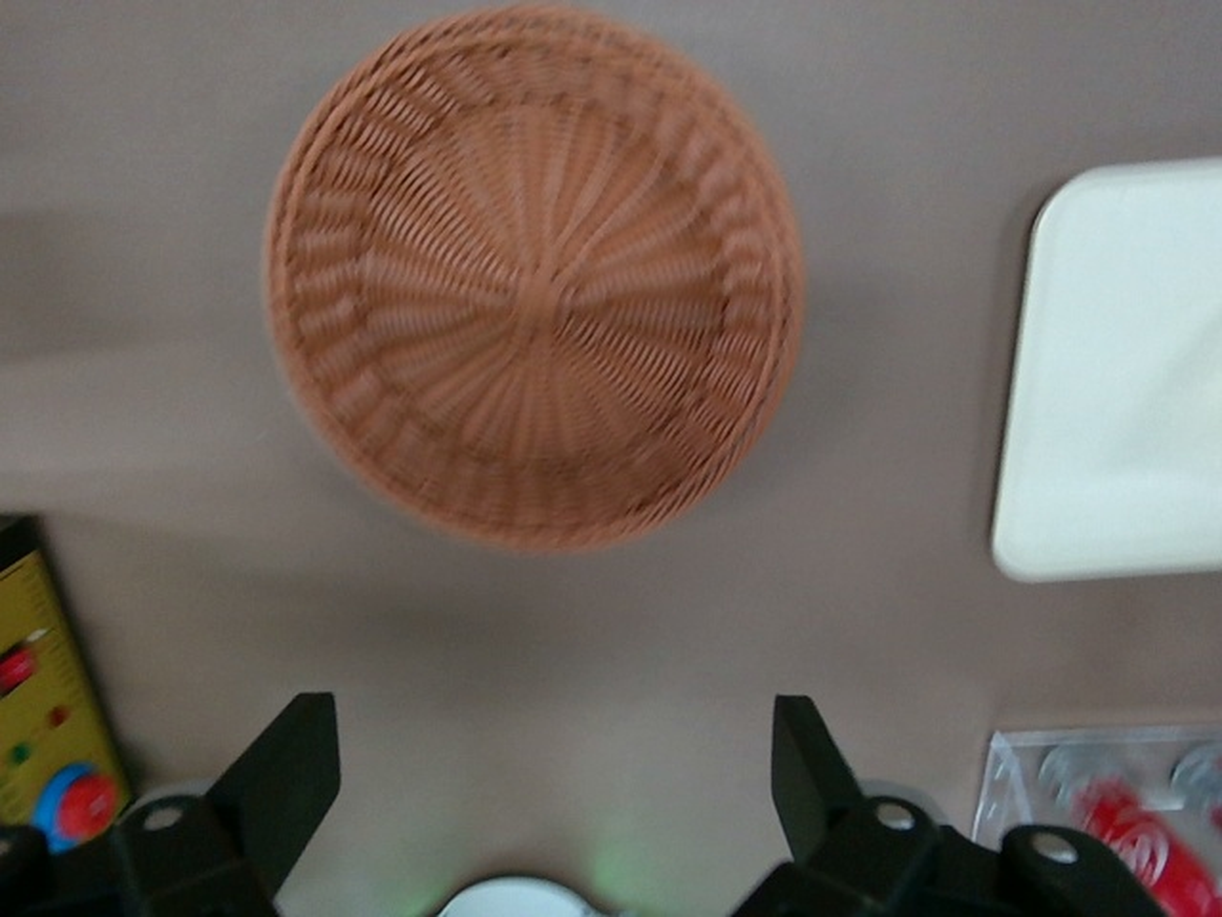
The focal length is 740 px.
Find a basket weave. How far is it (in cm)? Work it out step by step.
Location: (537, 256)
Edges: (268, 278), (800, 278)
Size in pixels = 800 - 268 = 532 px
Actual size: about 28.5 cm
Distance from the camera = focal length * actual size / size in pixels = 740 * 28.5 / 532 = 39.6 cm
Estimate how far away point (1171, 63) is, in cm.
40.5
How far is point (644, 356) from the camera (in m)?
0.456
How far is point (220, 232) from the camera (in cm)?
44.1
